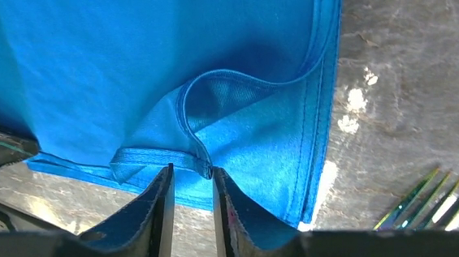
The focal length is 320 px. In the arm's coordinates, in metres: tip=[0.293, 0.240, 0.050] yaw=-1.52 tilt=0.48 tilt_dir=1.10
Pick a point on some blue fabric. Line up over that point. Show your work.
Blue fabric: at (140, 53)
Where the gripper would land: (220, 133)
Offset right in the image ≈ -0.047 m
Offset up in the image ≈ 0.038 m
Image right, in the arm's axes = (cos(yaw), sin(yaw)) = (cos(-1.52), sin(-1.52)) = (0.051, -0.999)
Image up, in the arm's axes = (-sin(yaw), cos(yaw)) = (0.999, 0.051)
Move = offset right * image right + offset up * image up = -0.047 * (0.051, -0.999) + 0.038 * (0.999, 0.051) = (0.036, 0.049) m
New position = tip + move = (0.293, 0.240) + (0.036, 0.049) = (0.329, 0.289) m
Distance to move = sqrt(0.036^2 + 0.049^2) = 0.061 m
Lined up before the move (within 0.02 m)? 0.061 >= 0.02, so no
